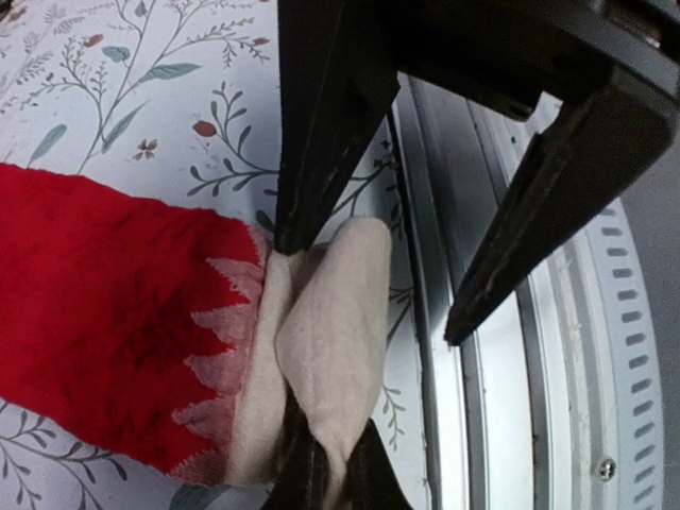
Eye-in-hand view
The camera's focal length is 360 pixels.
[request] What's the depth to point (253,430)? Roughly is fine.
[reply] ~0.08 m.
[request] Which of point (562,347) or point (165,267) is the shorter distance from the camera?
[reply] Point (165,267).
[request] Pick the nearer of point (483,400) and point (56,391).
[reply] Point (56,391).
[request] Looking at this photo, what's the depth of point (231,367)? Roughly is fine.
[reply] ~0.09 m.
